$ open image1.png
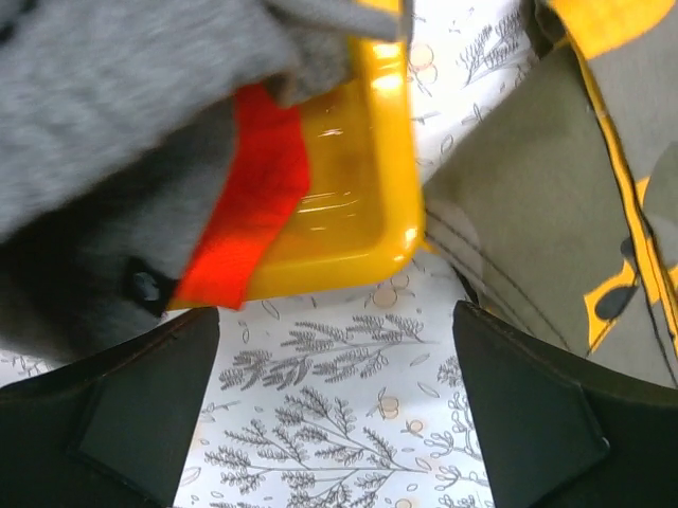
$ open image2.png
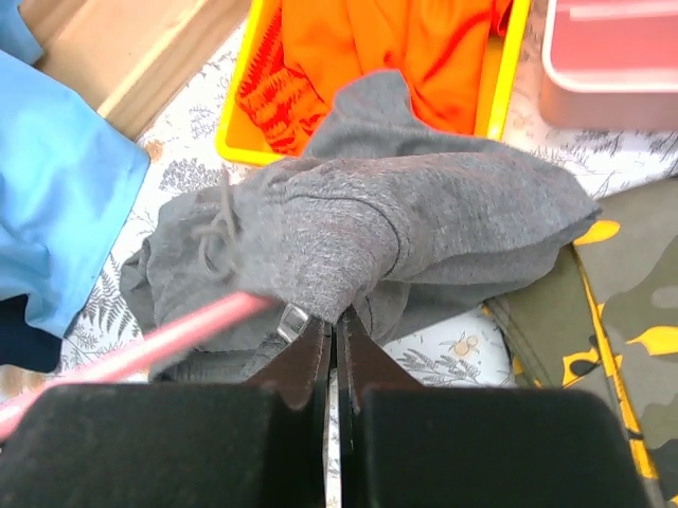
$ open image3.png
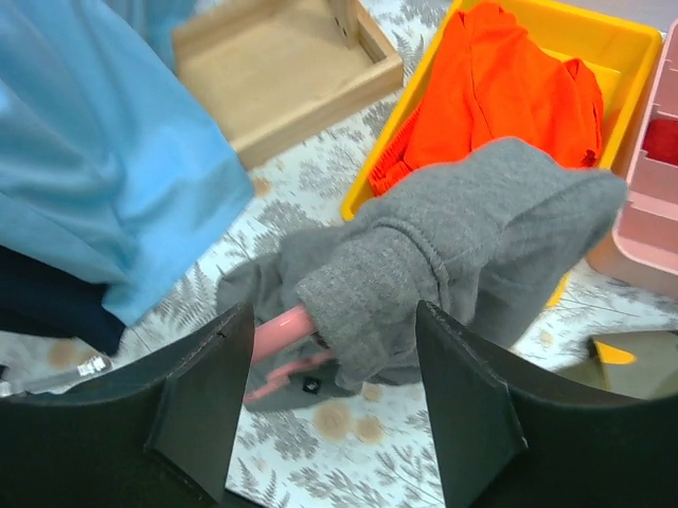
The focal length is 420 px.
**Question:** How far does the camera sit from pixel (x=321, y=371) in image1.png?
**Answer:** 21.2 centimetres

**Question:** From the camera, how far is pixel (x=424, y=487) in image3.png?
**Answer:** 43.7 centimetres

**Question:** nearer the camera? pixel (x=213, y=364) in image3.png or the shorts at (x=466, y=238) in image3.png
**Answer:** pixel (x=213, y=364) in image3.png

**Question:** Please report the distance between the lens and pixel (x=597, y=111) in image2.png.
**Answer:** 30.3 centimetres

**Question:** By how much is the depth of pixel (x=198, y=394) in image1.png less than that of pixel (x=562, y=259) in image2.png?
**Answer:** 18.2 centimetres

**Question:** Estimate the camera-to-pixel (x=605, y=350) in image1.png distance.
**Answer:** 15.7 centimetres

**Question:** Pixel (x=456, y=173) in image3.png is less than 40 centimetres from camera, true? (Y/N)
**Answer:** Y

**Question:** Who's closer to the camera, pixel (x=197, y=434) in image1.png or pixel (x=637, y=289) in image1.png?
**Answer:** pixel (x=637, y=289) in image1.png

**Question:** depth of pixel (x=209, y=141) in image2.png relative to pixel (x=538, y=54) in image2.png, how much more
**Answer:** 9.9 centimetres

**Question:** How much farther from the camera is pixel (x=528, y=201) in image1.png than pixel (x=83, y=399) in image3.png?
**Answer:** 8.0 centimetres

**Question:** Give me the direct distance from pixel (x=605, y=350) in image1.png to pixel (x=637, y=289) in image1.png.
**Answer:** 2.6 centimetres

